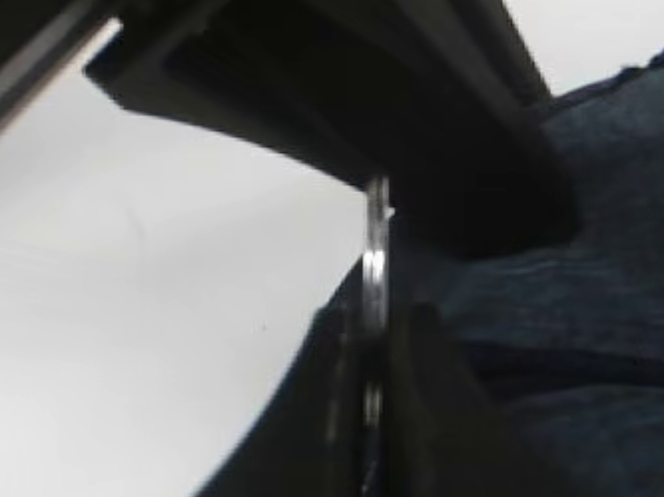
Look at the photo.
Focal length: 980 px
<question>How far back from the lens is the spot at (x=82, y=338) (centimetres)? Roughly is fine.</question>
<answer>39 centimetres from the camera.</answer>
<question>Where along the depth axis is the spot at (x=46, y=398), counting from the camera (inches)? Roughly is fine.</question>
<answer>About 15 inches from the camera.</answer>
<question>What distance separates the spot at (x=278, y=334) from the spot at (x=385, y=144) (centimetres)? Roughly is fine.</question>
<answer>Somewhere around 24 centimetres.</answer>
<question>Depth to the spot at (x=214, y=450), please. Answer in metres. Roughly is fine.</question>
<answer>About 0.35 metres from the camera.</answer>
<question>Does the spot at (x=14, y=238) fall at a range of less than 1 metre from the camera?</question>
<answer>yes</answer>
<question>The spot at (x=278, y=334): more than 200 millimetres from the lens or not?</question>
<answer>yes</answer>
